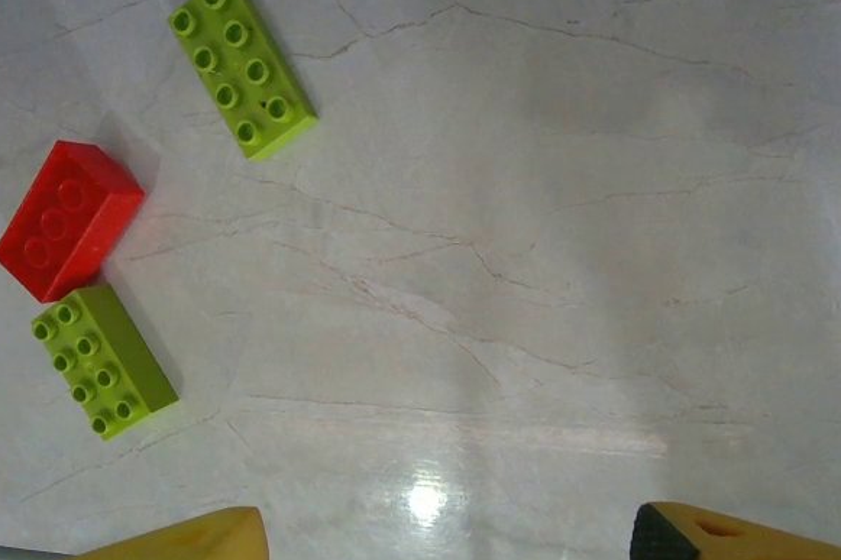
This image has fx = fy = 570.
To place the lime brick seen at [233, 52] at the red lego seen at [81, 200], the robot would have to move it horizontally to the left in the image.
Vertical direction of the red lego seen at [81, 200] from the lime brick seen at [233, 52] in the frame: down
